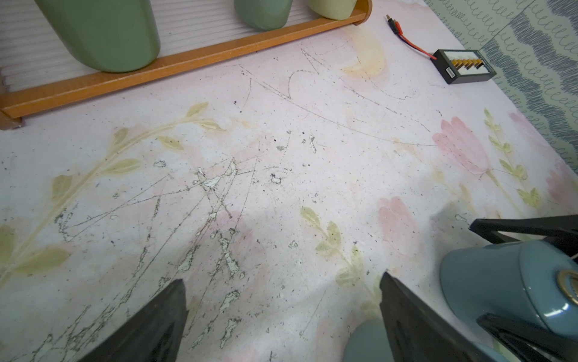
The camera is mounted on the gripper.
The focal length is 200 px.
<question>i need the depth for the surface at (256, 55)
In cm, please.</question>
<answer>Approx. 28.0 centimetres.</answer>
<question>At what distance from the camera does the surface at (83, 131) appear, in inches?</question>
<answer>Approx. 7.2 inches.</answer>
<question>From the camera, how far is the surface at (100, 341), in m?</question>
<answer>Approx. 0.136 metres.</answer>
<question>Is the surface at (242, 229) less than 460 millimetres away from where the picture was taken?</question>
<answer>Yes.</answer>
